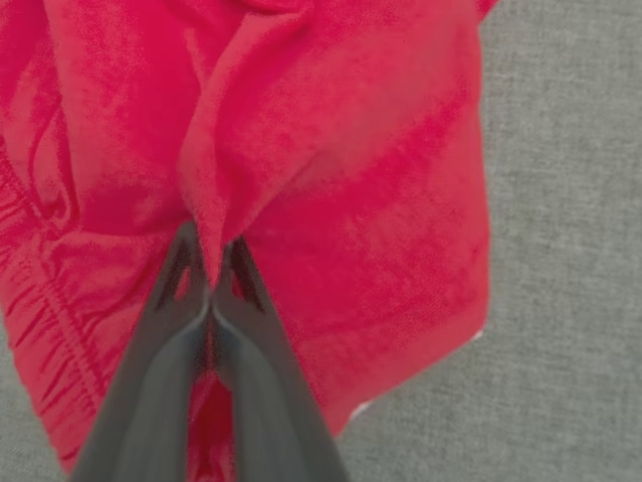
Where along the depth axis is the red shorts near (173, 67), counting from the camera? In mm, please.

115 mm.

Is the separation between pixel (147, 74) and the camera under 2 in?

Nope.

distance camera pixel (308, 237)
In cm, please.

12.0 cm.

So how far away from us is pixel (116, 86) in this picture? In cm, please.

10.9 cm.

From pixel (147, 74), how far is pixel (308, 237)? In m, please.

0.056 m.

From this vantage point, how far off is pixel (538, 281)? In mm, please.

132 mm.

